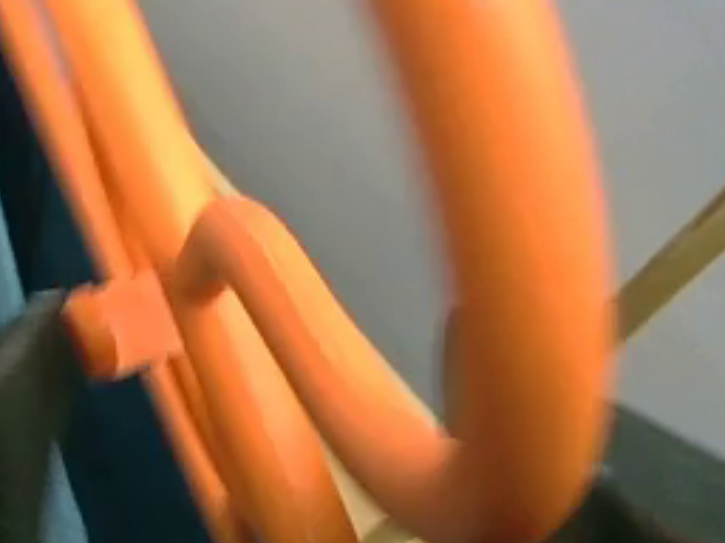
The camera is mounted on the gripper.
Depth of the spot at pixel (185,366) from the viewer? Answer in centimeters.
14.4 cm
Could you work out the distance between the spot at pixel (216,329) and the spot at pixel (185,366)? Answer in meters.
0.010 m
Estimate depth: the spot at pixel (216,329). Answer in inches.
5.4 in
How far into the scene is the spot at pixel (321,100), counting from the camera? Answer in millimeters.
809 mm
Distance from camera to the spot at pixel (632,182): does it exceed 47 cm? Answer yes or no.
yes
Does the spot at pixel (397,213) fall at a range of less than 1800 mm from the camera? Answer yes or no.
yes
